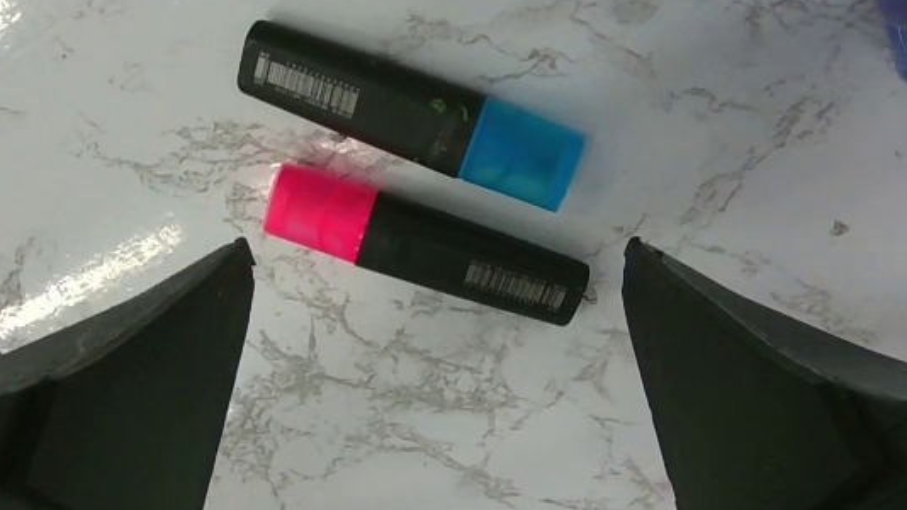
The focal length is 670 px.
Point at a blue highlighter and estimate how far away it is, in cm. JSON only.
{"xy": [474, 136], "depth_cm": 19.3}
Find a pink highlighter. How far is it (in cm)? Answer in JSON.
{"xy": [347, 220], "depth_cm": 20.9}
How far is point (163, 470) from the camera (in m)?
0.103
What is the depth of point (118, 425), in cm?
8.9
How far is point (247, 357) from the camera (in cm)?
25.6
